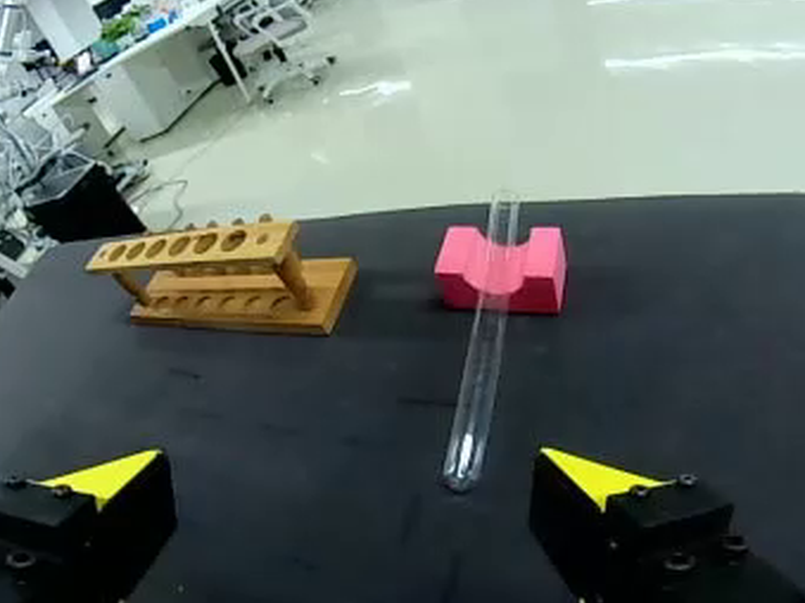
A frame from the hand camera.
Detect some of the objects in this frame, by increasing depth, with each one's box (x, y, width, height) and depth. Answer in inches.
- pink block: [435, 226, 133, 87]; 11.5 in
- clear glass test tube: [439, 190, 81, 304]; 11.6 in
- wooden test tube rack: [85, 216, 271, 119]; 17.1 in

